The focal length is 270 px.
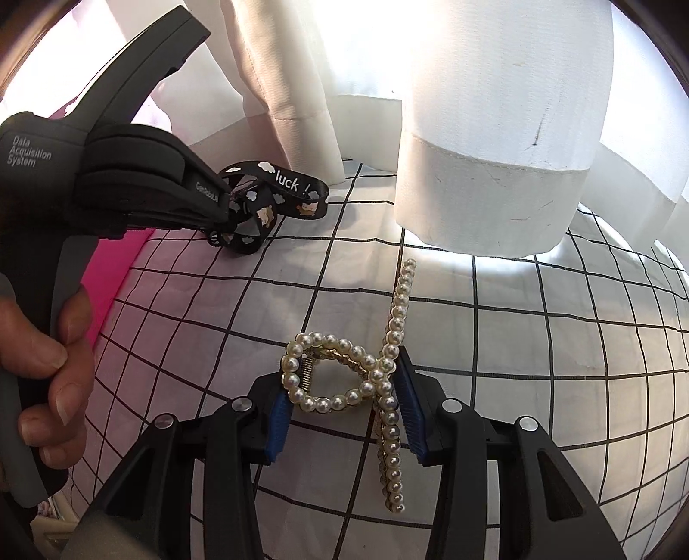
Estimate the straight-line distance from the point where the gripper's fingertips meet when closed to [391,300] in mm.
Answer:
47

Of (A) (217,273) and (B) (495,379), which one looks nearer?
(B) (495,379)

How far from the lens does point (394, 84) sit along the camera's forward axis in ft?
0.554

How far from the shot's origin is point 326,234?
0.192 m

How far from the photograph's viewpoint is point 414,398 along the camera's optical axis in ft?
0.263

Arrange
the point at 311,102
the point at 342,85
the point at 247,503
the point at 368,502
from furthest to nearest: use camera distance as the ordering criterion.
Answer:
the point at 342,85, the point at 311,102, the point at 368,502, the point at 247,503

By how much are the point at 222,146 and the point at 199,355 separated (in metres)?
0.194

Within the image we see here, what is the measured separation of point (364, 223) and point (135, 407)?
0.226 metres

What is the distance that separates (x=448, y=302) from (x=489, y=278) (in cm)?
3.4

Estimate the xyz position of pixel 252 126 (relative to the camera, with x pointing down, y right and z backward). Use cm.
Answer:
(-16.0, -9.0, -20.6)

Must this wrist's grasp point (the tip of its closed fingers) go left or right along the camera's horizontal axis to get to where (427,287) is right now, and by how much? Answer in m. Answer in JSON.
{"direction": "right", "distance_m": 0.048}

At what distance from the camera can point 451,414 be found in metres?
0.067

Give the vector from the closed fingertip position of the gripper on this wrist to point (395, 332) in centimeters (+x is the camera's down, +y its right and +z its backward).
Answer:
(-1.9, 2.0, 1.7)

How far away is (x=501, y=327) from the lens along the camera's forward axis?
0.434 feet

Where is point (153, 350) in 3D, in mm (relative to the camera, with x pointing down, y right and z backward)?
(44, -149, -160)

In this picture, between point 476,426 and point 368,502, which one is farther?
point 368,502

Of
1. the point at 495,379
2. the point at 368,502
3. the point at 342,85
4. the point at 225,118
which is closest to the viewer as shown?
the point at 368,502

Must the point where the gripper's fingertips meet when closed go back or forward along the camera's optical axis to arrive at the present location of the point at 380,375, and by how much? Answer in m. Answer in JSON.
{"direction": "back", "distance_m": 0.035}

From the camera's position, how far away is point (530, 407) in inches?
4.13

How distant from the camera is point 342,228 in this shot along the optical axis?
192mm

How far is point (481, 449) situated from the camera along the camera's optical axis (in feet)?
0.173

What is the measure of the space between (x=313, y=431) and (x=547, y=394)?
0.128 metres

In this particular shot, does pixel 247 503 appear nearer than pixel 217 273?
Yes

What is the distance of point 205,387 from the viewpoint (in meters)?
0.139

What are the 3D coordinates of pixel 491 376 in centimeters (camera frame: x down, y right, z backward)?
(4.4, 7.6, -11.9)

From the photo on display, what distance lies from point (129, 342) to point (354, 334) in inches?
7.64

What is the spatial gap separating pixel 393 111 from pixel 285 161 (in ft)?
0.367
